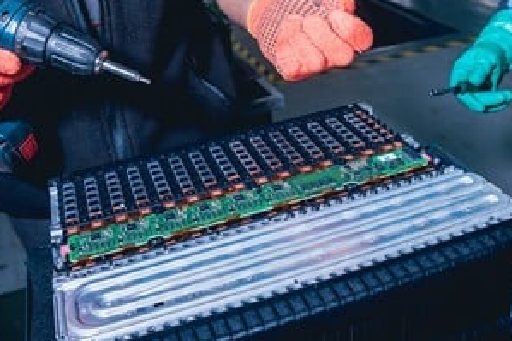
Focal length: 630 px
est. length of the green circuit board	31.0cm
